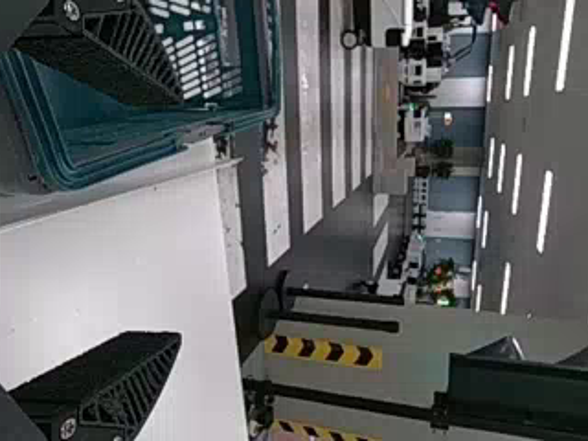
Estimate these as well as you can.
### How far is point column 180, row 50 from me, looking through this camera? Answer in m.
Roughly 0.45 metres.

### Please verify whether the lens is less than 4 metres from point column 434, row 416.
Yes.

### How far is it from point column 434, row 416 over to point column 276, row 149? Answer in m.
Roughly 1.87 metres.

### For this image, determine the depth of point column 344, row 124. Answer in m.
Roughly 4.47 metres.

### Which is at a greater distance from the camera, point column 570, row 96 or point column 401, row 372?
Point column 570, row 96.

